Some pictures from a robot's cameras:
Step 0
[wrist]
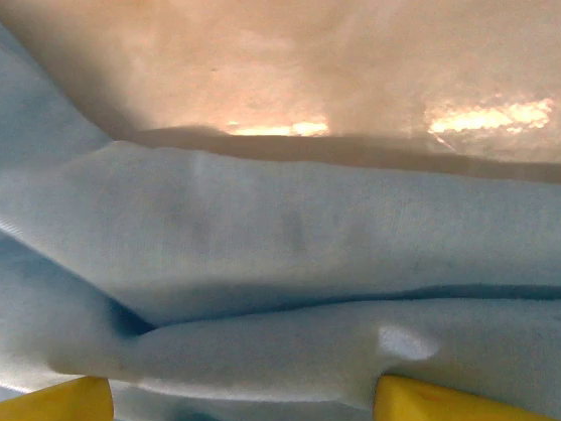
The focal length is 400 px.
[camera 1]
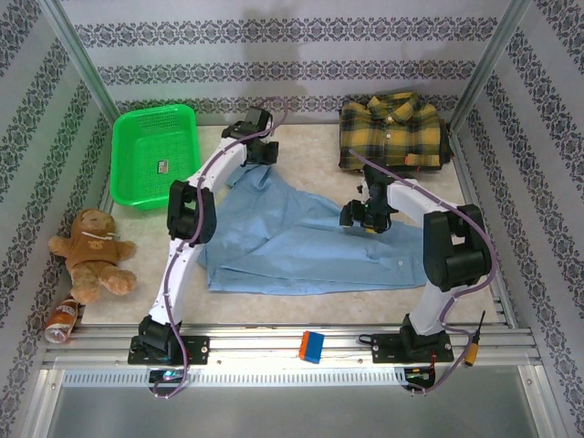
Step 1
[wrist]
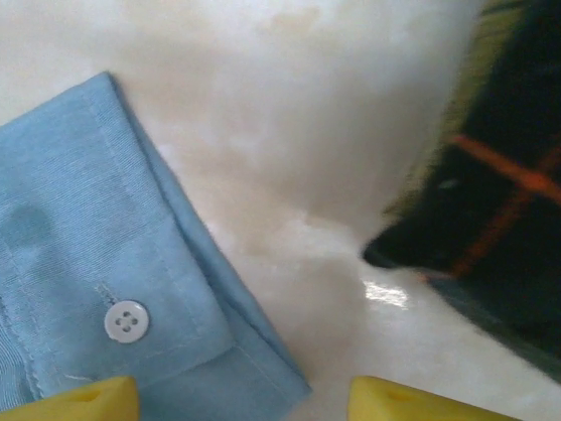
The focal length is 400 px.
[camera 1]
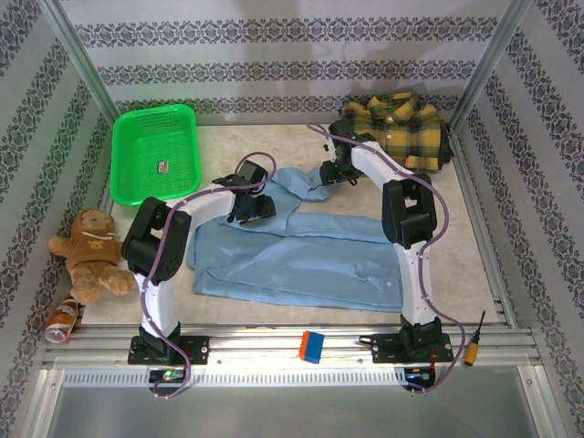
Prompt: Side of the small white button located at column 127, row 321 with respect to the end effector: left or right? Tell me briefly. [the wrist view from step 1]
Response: My answer: left.

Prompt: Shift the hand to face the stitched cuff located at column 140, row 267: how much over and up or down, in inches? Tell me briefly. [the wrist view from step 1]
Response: 1.2 inches to the left and 0.7 inches up, then it's aligned.

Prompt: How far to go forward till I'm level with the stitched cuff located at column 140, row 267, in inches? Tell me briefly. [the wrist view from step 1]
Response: That'd be 1.3 inches.

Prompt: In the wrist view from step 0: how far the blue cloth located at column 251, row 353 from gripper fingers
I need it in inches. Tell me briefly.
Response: 0.5 inches.

